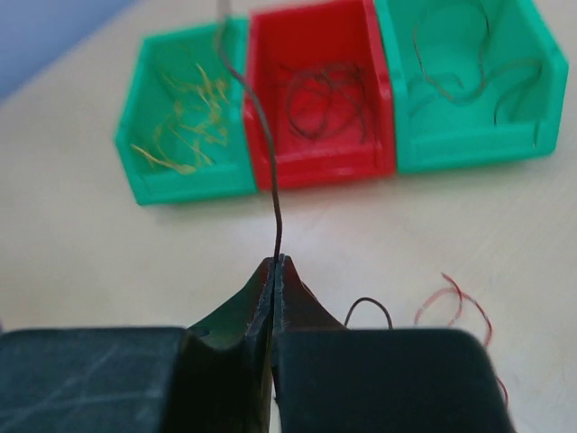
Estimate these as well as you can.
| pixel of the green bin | x=469, y=149 |
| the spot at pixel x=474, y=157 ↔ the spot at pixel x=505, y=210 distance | 5.2 centimetres. |
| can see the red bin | Yes. |
